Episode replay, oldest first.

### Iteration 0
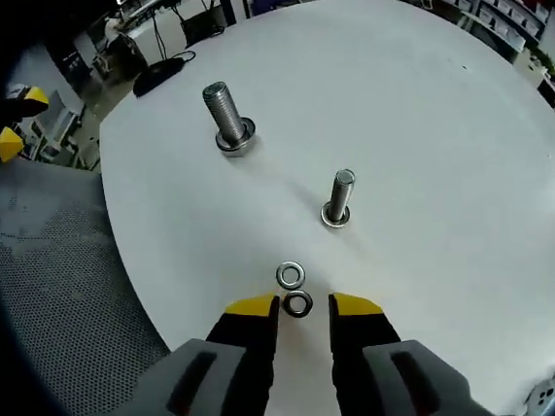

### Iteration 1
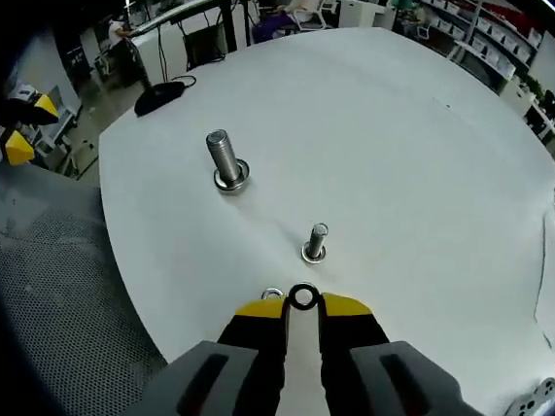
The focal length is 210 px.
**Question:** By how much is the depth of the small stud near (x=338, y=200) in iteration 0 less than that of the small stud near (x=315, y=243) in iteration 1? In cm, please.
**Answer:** 2.6

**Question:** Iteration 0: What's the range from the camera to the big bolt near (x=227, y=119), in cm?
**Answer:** 14.1

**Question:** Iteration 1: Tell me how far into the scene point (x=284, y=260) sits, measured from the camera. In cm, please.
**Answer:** 17.0

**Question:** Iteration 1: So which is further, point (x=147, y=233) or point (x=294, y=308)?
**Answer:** point (x=147, y=233)

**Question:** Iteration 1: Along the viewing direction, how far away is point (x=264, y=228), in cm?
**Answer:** 18.5

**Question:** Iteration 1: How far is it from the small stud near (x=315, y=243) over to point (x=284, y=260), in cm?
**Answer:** 4.8

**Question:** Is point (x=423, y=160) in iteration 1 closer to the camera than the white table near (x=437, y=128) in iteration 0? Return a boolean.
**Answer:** False

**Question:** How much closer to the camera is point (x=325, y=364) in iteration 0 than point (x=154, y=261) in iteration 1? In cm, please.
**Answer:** 7.0

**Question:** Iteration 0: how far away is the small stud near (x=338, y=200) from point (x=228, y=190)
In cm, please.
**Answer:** 9.4

